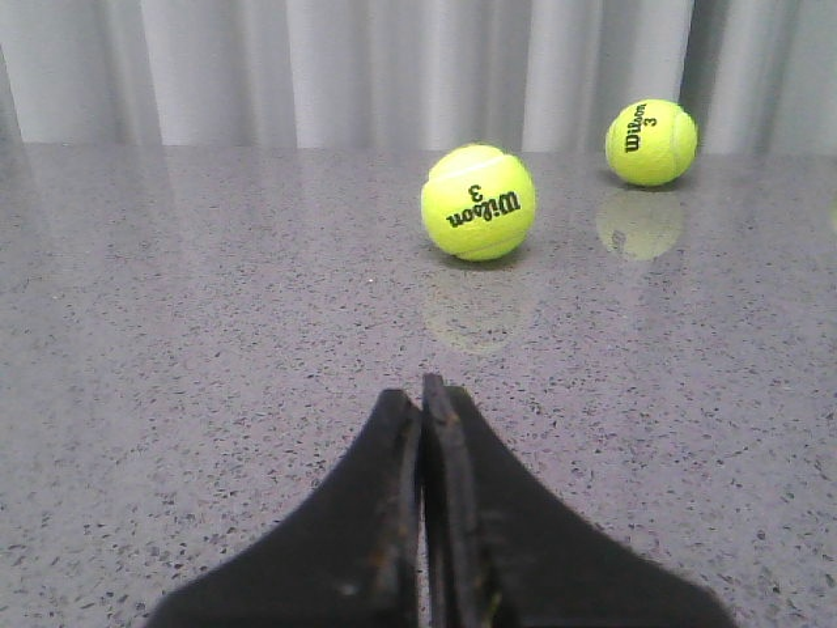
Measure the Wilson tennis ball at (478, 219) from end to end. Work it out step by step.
Physical size ≈ 6.7 cm
Opposite edges: (478, 144), (478, 261)
Apparent size = 261 − 144 = 117 px
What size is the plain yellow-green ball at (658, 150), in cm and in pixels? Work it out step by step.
Physical size ≈ 6.7 cm
Opposite edges: (620, 112), (681, 173)
Apparent size = √((681 − 620)² + (173 − 112)²) = 86 px
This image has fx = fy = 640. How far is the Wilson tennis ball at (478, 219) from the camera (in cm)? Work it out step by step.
Depth = focal length × physical size / apparent size = 640 × 6.7 / 117 = 36.6 cm
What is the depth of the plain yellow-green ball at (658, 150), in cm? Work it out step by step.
Depth = focal length × physical size / apparent size = 640 × 6.7 / 86 = 49.9 cm
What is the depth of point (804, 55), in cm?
60.2
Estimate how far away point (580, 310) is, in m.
0.33
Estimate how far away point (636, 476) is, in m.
0.22
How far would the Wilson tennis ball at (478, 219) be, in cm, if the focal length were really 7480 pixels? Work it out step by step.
Depth = focal length × physical size / apparent size = 7480 × 6.7 / 117 = 428.3 cm
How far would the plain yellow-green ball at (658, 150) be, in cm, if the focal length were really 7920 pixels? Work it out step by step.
Depth = focal length × physical size / apparent size = 7920 × 6.7 / 86 = 617.0 cm
